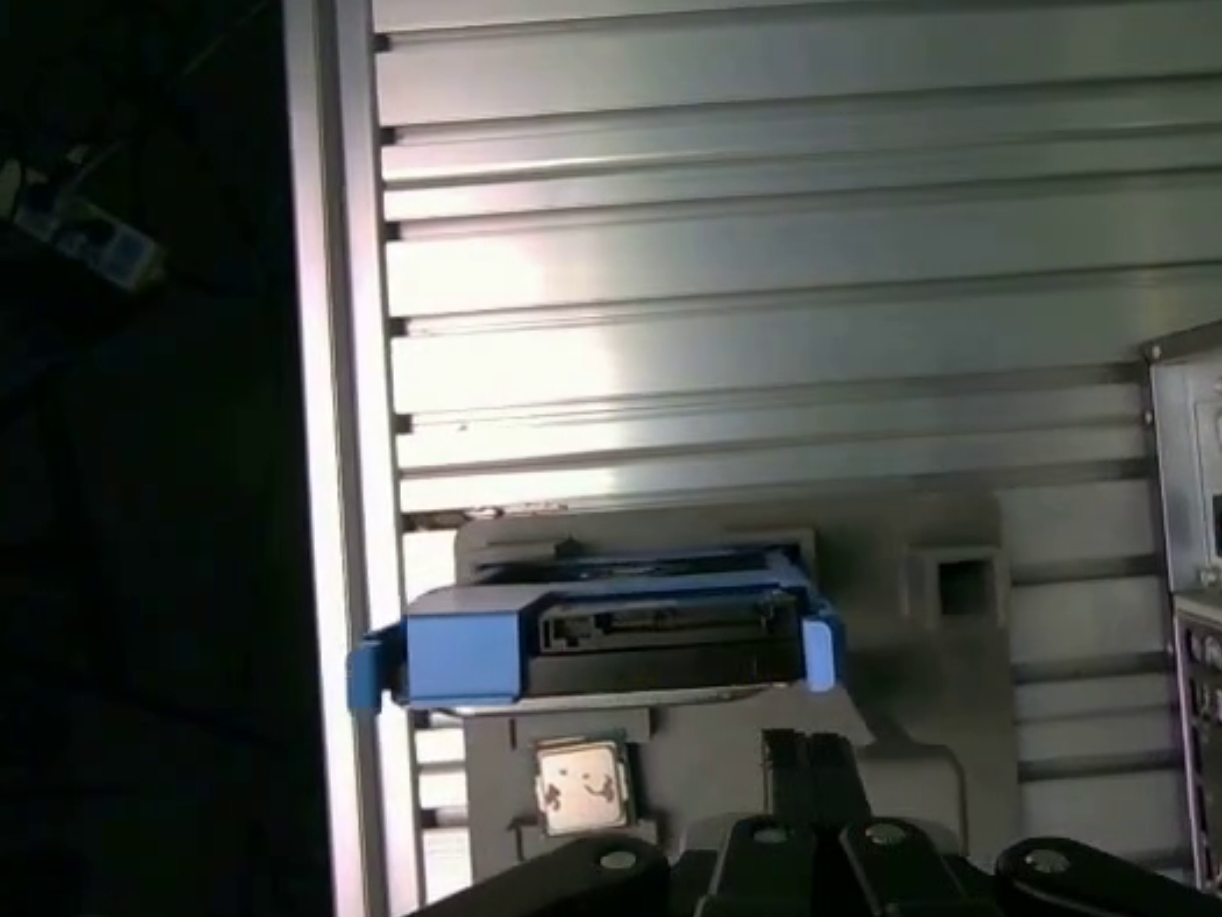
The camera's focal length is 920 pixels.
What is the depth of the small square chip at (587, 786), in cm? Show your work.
Physical size: about 3.6 cm
Opposite edges: (536, 793), (630, 781)
Size in pixels = sqrt((630 - 536)^2 + (793 - 781)^2) = 95 px
Depth = focal length * physical size / size in pixels = 920 * 3.6 / 95 = 34.9 cm
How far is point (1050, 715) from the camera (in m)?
0.37
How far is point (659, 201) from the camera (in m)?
0.38
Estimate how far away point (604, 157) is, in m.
0.38
